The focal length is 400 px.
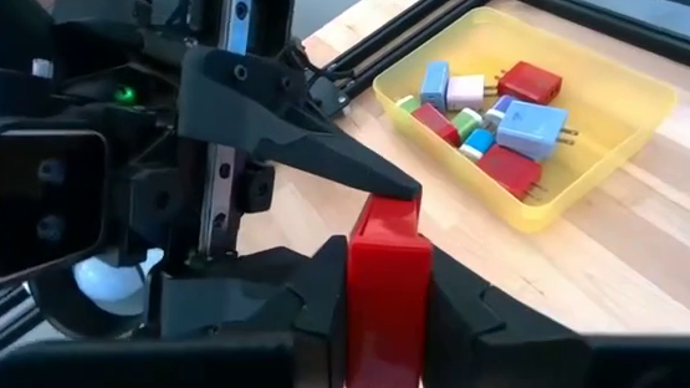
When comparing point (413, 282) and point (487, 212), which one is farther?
point (487, 212)

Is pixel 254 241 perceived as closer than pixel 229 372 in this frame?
No

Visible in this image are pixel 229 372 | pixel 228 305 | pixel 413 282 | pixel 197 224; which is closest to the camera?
pixel 229 372

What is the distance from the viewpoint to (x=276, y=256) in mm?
165

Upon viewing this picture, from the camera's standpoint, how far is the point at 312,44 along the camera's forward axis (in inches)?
26.85

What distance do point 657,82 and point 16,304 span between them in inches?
31.07

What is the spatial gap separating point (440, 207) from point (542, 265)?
117mm

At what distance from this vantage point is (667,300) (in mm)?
340

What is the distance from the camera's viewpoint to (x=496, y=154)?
1.410 ft

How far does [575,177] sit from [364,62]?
331 millimetres

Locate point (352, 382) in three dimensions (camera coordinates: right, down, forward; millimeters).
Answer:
(2, 40, 87)

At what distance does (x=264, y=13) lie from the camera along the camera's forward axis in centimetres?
17.0

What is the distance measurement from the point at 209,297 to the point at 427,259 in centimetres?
9.1

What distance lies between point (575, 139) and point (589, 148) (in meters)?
0.018

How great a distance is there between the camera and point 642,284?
35.2 centimetres

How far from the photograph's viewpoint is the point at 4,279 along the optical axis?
0.118 metres

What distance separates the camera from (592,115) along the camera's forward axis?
1.489ft

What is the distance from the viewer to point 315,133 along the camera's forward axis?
0.126 metres

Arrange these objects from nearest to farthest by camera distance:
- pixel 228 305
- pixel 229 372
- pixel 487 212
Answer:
pixel 229 372, pixel 228 305, pixel 487 212

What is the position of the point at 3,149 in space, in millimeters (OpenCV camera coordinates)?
(-97, -12, 112)

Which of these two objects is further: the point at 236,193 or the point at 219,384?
the point at 236,193

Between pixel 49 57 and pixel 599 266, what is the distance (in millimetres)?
428

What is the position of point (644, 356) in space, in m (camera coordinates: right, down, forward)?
(0.026, 0.014, 0.036)
